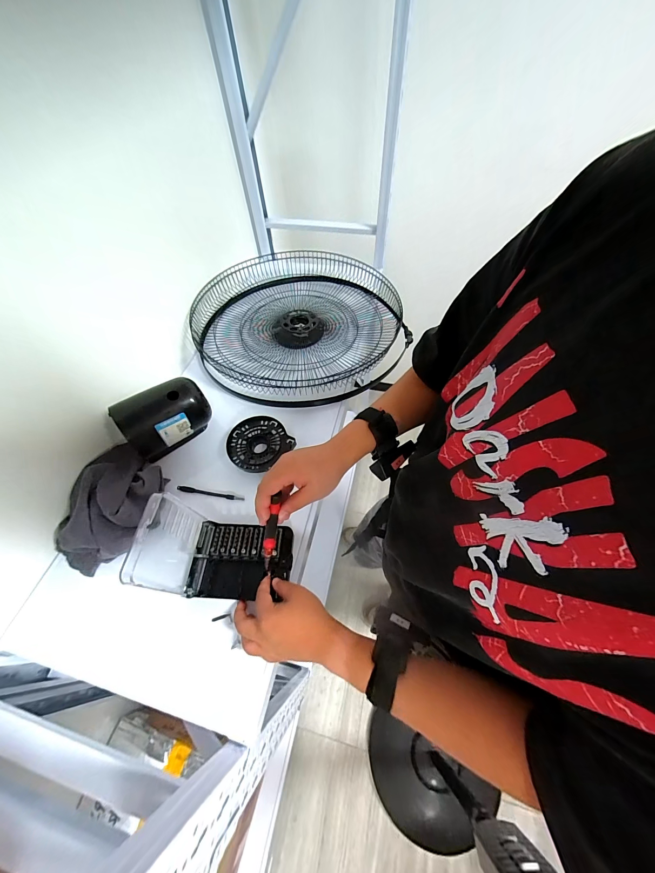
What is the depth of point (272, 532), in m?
0.403
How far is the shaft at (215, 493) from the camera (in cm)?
54.1
